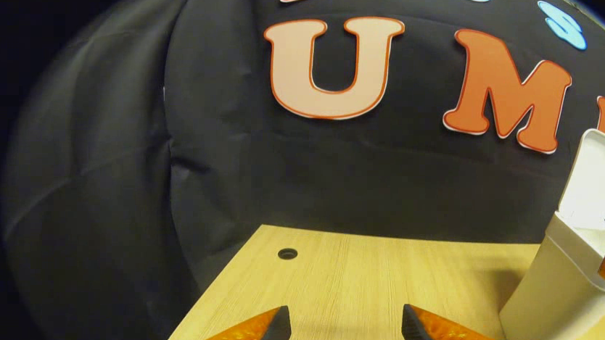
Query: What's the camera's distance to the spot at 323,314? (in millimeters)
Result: 333 millimeters
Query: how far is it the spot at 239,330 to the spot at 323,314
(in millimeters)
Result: 310 millimeters
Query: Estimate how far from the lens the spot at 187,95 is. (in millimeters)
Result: 493 millimeters
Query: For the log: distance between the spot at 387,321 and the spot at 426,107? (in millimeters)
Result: 483 millimeters
